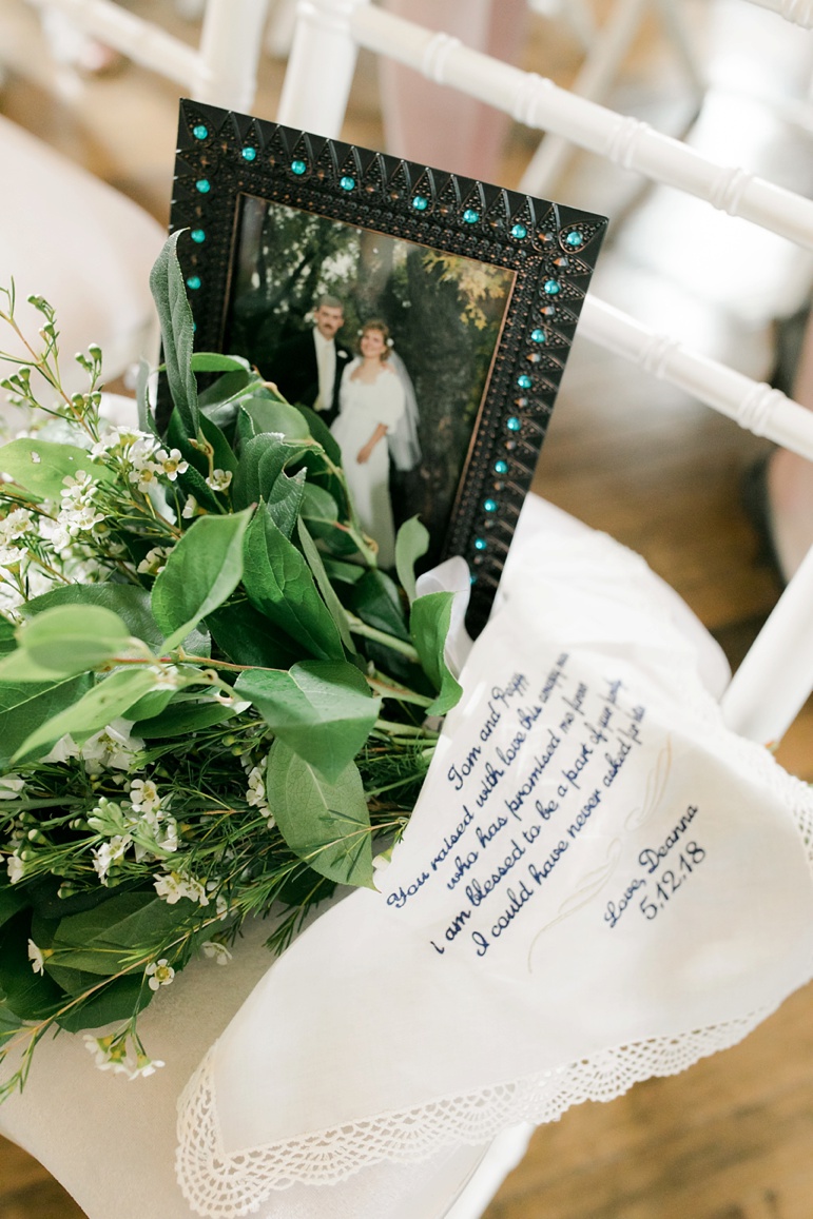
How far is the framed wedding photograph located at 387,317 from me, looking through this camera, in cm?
Roughly 65.7 centimetres.

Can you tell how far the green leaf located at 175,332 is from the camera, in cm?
The camera is 56.2 centimetres from the green leaf located at 175,332.

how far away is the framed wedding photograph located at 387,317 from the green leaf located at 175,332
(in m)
0.124 metres or so.

